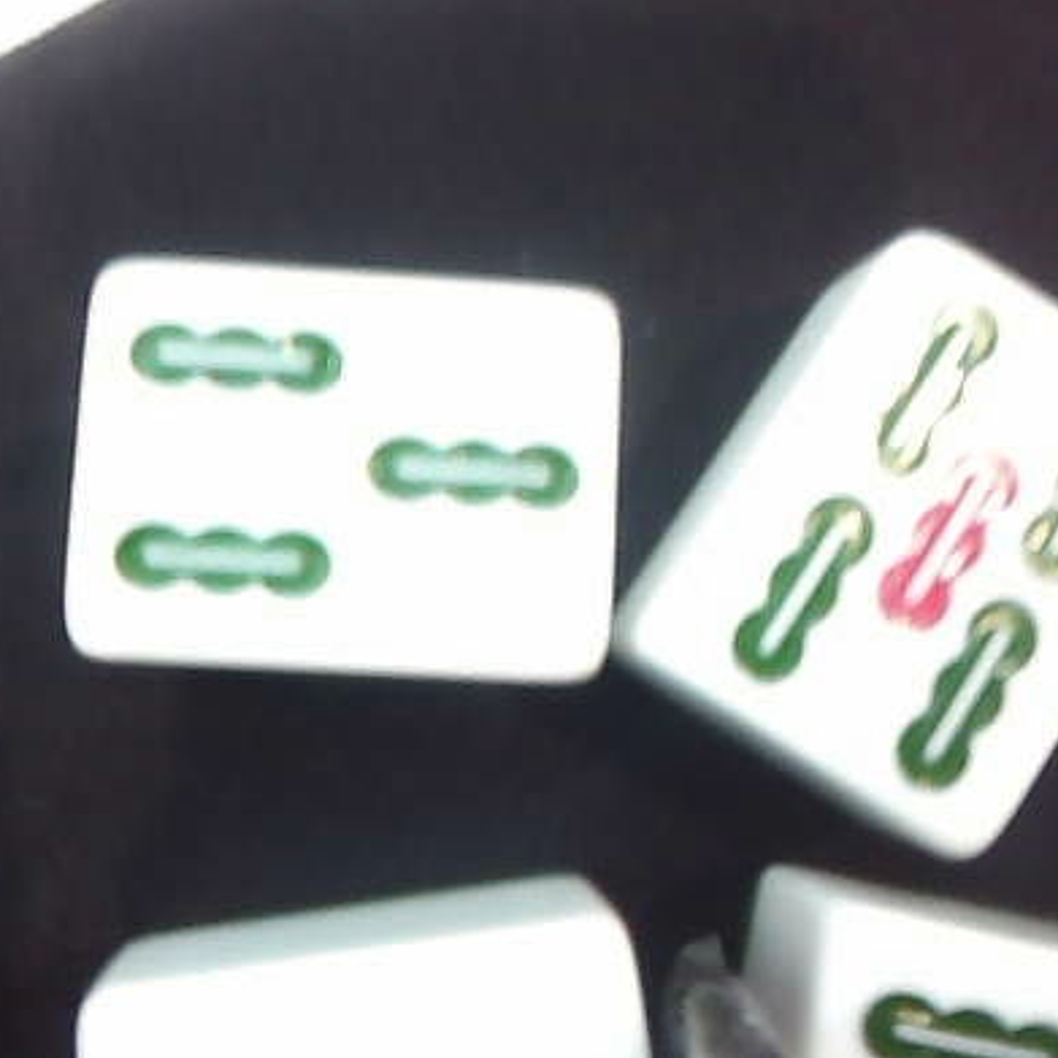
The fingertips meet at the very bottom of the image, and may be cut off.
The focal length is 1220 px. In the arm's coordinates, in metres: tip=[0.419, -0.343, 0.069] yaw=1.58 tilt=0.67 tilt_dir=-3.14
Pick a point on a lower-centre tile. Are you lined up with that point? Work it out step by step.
Lower-centre tile: at (366, 1026)
Where the gripper would land if lowered straight down: (295, 1004)
Error right in the image ≈ 0.006 m
Error up in the image ≈ -0.001 m
Image right, in the arm's axes = (cos(yaw), sin(yaw)) = (cos(1.58), sin(1.58)) = (-0.009, 1.000)
Image up, in the arm's axes = (-sin(yaw), cos(yaw)) = (-1.000, -0.009)
Move = error right * image right + error up * image up = 0.006 * (-0.009, 1.000) + (-0.001) * (-1.000, -0.009) = (0.001, 0.006) m
Goal = tip + move = (0.419, -0.343) + (0.001, 0.006) = (0.420, -0.337) m
Distance to move = sqrt(0.001^2 + 0.006^2) = 0.006 m
Lined up (within 0.02 m)? 0.006 < 0.02, so yes
